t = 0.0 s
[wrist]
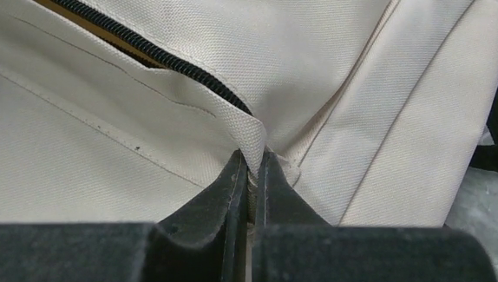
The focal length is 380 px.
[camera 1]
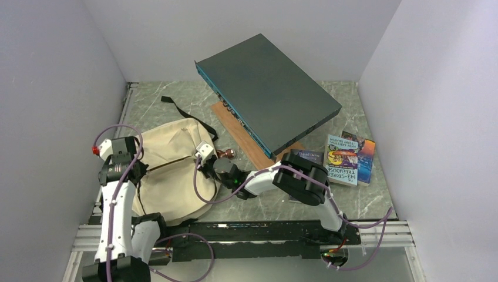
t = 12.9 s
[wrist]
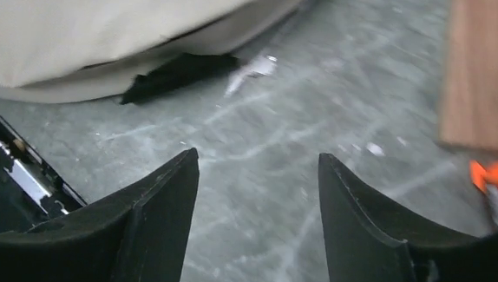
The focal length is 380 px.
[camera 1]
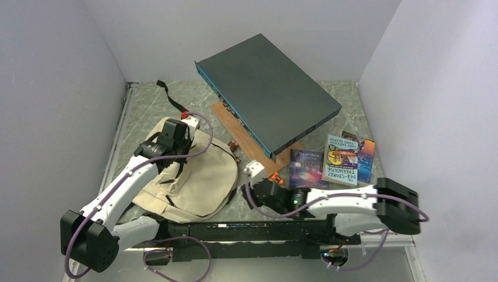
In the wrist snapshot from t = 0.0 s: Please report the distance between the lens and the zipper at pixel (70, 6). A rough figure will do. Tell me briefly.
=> Somewhere near 14 cm.
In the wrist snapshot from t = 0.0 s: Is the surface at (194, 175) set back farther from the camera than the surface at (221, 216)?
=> yes
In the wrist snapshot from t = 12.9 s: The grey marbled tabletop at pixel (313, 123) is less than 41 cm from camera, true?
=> yes
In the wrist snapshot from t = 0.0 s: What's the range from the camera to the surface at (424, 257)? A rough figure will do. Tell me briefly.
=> That's 3 cm.
